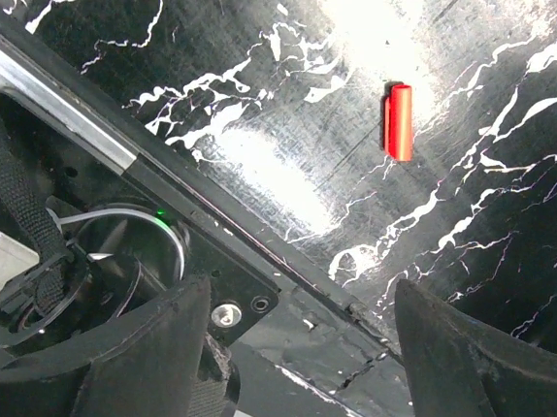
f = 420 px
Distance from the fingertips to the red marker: 13 cm.
